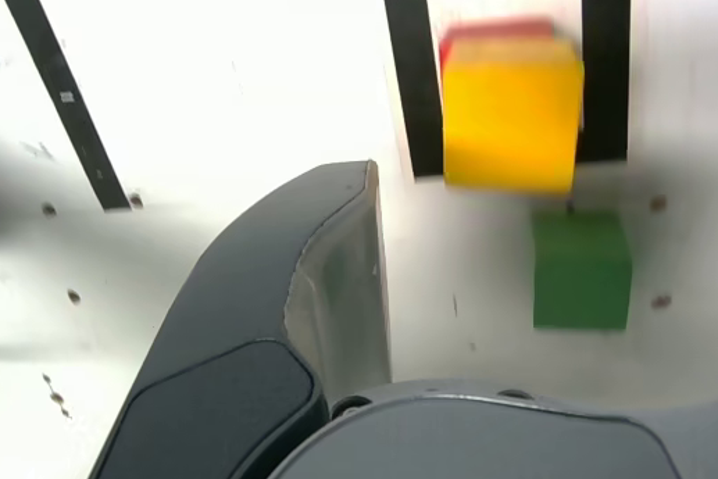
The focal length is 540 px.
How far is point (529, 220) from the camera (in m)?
0.27
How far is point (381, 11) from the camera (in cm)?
23.4
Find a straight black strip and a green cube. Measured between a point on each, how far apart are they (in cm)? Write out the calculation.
Straight black strip: at (52, 65), depth ≈ 28.1 cm
Green cube: at (581, 271), depth ≈ 22.9 cm
Difference across the image ≈ 27.6 cm
Depth difference = 28.1 - 22.9 = 5.2 cm
Distance = sqrt(difference across the image^2 + depth difference^2) = sqrt(27.6^2 + 5.2^2) = 28.1 cm
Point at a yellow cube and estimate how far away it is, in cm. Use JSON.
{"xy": [511, 114], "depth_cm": 16.3}
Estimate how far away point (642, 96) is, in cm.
22.8
